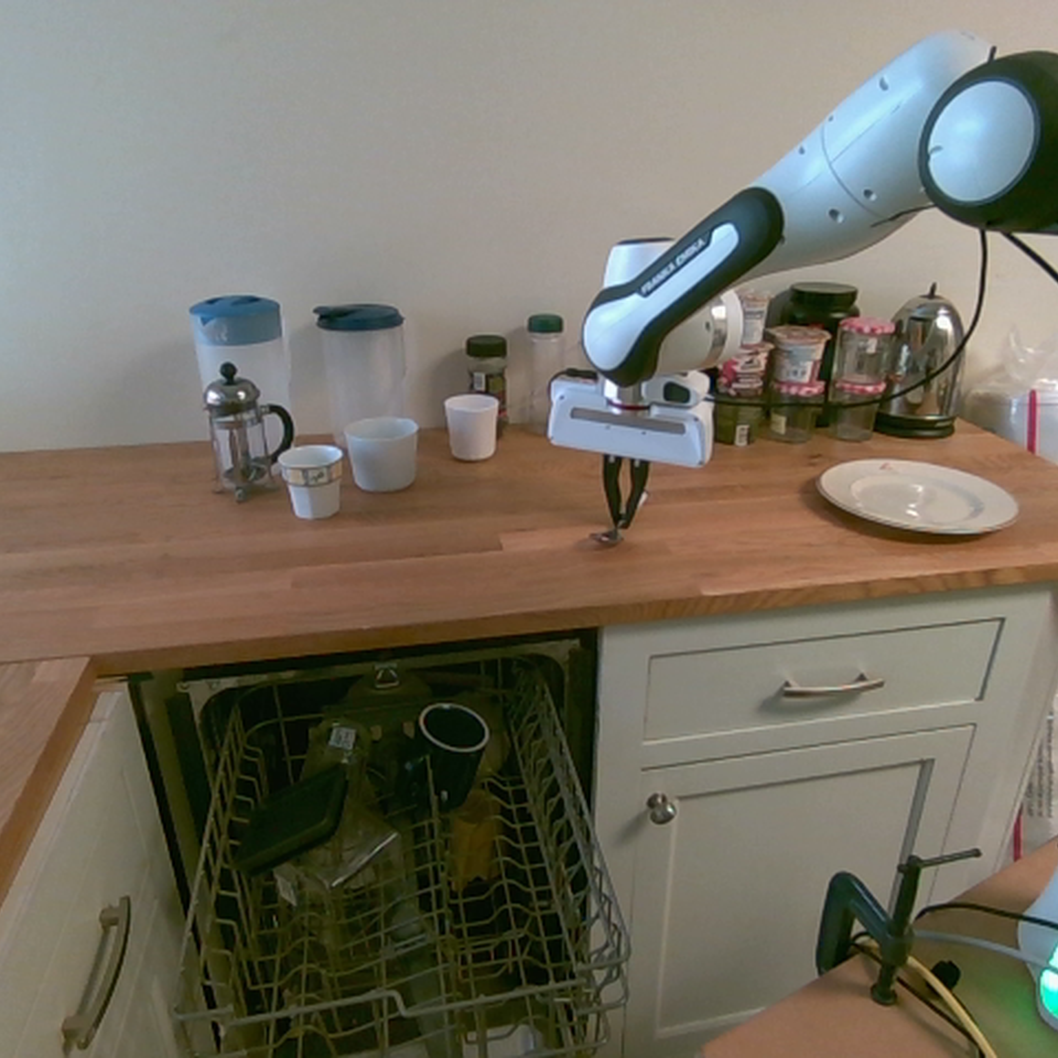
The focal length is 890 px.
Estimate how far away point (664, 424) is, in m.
1.038
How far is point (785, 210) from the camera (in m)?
0.726
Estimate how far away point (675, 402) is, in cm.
100.4
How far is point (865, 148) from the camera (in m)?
0.671
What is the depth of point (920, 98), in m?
0.633
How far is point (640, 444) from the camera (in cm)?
105.7
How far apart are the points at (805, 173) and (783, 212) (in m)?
0.033
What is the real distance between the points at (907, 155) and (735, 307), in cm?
26.9
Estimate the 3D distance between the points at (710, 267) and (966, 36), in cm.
24.1
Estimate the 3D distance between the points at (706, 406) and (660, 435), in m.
0.062
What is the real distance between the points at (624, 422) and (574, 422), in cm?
6.3
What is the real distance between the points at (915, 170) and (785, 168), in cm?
10.7
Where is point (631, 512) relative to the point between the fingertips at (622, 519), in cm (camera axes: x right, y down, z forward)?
0.9, -0.8, -2.2
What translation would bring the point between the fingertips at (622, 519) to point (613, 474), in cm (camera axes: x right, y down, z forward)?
-1.5, -5.4, -3.4
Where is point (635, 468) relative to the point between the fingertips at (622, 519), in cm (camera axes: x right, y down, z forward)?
1.0, -6.1, -4.9
